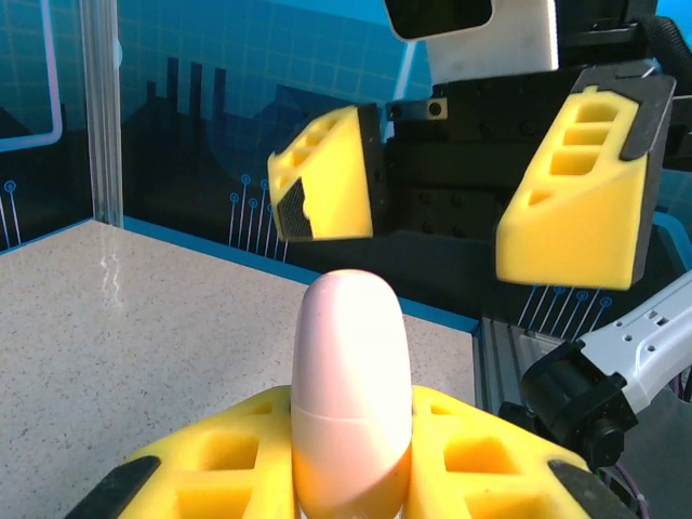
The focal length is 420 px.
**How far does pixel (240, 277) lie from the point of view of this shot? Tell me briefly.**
About 689 mm.

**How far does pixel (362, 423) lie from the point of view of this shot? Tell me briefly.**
About 62 mm.

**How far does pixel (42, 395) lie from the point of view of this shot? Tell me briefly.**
About 414 mm.

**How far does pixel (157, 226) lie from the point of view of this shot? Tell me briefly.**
About 817 mm.

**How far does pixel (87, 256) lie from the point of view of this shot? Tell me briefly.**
About 653 mm.

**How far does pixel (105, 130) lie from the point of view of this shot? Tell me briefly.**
About 739 mm.

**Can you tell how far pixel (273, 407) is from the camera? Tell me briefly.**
Maybe 78 mm.

